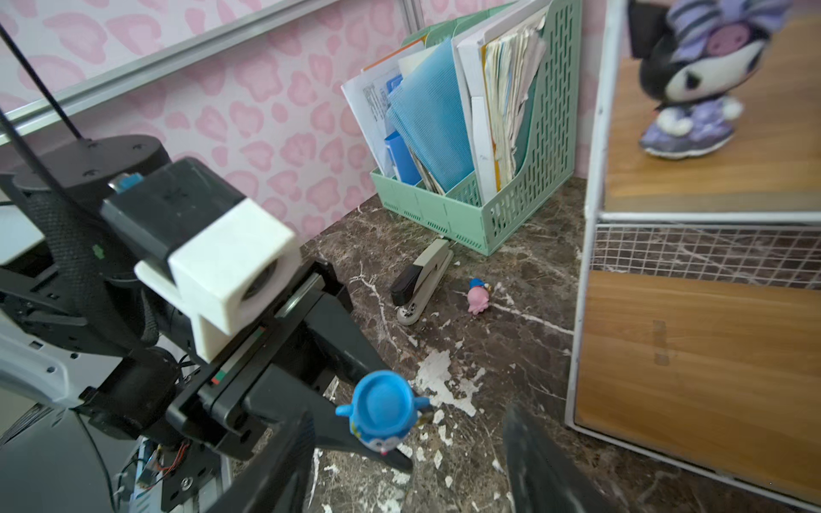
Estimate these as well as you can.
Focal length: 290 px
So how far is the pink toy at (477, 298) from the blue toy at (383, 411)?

306 millimeters.

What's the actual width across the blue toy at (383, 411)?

26 millimeters.

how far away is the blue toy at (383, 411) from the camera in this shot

111 millimeters.

